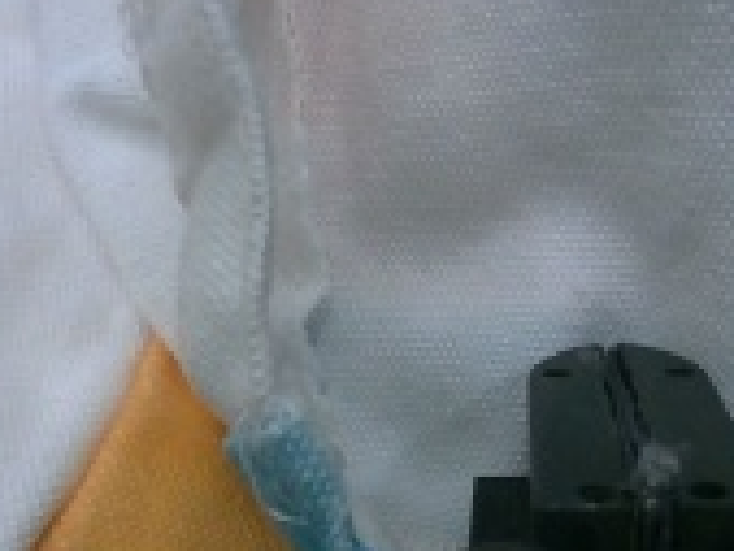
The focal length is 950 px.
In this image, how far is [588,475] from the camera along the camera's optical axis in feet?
0.252

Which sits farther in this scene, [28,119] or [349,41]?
[28,119]

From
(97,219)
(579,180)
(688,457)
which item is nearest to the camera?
(688,457)

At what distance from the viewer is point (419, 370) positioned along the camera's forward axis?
0.343 ft

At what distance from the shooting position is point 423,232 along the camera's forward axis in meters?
0.108

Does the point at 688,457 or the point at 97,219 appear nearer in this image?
the point at 688,457

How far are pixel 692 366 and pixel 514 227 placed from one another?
0.082 feet

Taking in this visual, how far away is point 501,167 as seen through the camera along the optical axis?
101mm

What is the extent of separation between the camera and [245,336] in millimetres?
98

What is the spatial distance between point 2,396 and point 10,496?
0.012 metres

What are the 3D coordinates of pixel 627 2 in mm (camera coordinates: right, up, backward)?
(31, 32, -110)

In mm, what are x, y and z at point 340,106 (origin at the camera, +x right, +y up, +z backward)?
(-2, 19, -112)

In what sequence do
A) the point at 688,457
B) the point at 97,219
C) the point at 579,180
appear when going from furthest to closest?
the point at 97,219
the point at 579,180
the point at 688,457

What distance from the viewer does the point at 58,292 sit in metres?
0.116

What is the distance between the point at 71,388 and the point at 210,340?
0.016 metres

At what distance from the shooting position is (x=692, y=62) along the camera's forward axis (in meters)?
0.093

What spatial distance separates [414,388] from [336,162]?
28 millimetres

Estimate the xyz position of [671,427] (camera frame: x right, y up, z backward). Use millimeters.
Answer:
(28, -14, -82)

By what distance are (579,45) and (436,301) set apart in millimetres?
36

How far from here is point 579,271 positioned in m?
0.101

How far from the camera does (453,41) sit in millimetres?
121

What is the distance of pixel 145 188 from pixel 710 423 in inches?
2.98
